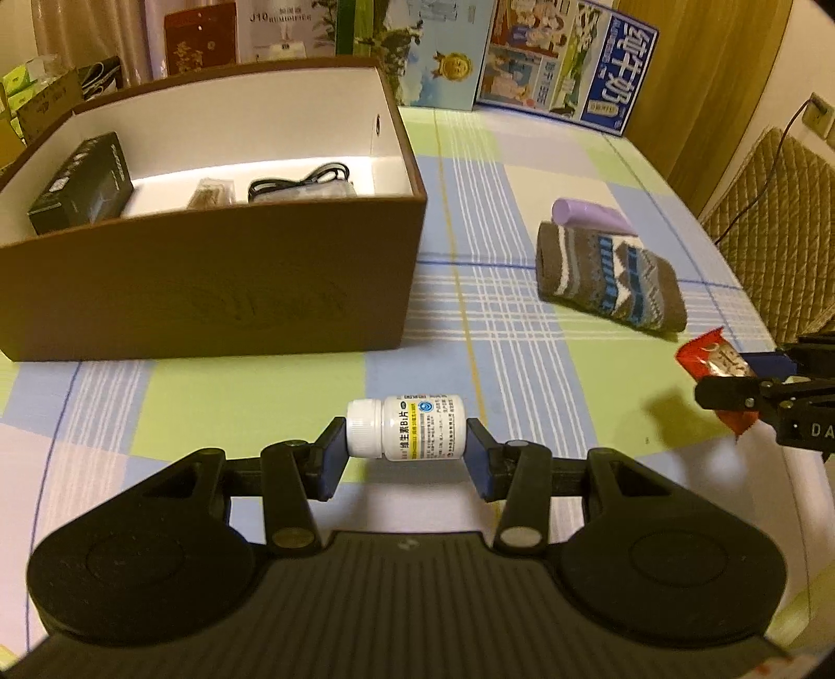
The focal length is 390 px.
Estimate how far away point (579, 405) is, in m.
0.238
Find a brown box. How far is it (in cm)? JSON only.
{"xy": [300, 277], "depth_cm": 18.5}
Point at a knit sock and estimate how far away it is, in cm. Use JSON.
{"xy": [598, 272], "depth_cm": 28.8}
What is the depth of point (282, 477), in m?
0.083
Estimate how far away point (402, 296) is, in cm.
21.0
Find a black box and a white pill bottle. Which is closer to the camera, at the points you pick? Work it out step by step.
Black box: at (91, 189), depth ≈ 24.3 cm
White pill bottle: at (398, 428), depth ≈ 14.0 cm
Comparison: 14.0 < 24.3
Closer to the camera: white pill bottle
